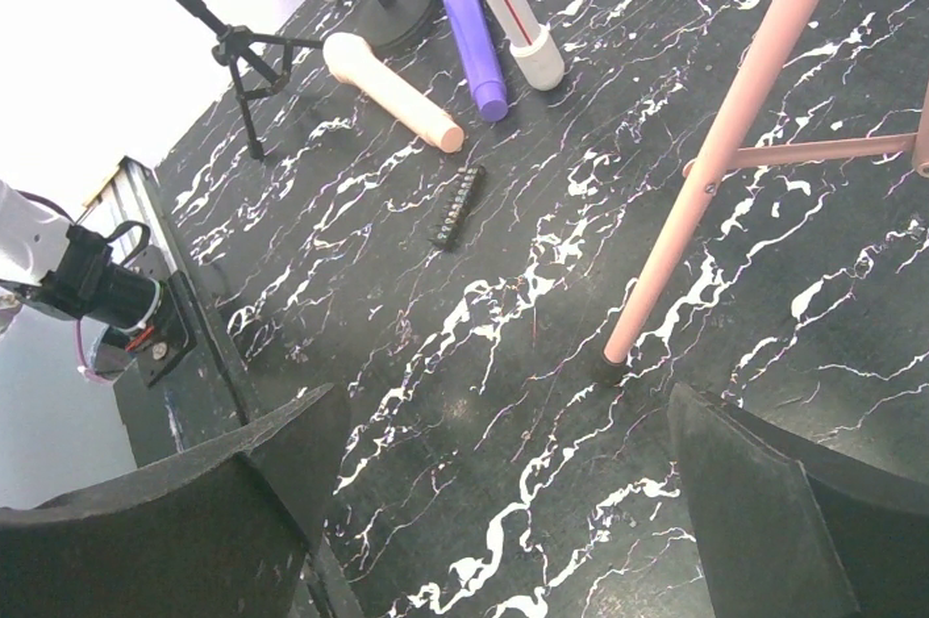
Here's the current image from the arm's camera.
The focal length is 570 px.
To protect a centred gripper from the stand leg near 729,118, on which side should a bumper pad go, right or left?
right
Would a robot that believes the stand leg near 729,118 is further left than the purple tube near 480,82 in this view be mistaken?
yes
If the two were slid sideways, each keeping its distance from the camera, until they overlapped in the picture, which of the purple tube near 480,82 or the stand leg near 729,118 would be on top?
the stand leg
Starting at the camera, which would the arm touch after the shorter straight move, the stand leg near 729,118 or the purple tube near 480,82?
the stand leg
